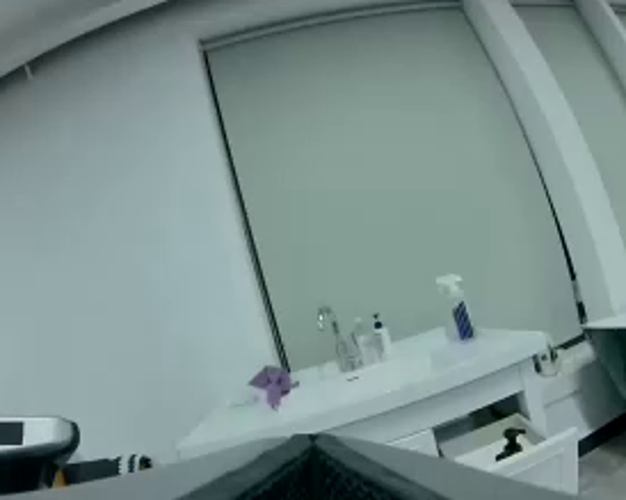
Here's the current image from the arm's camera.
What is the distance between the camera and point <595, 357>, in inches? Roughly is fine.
50 inches
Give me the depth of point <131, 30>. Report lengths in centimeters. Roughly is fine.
159 centimeters
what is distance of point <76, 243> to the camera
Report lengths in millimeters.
1395 millimeters
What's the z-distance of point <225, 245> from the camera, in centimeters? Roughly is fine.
137 centimeters
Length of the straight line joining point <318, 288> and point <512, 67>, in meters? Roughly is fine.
1.58 meters
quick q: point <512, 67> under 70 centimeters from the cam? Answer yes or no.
No
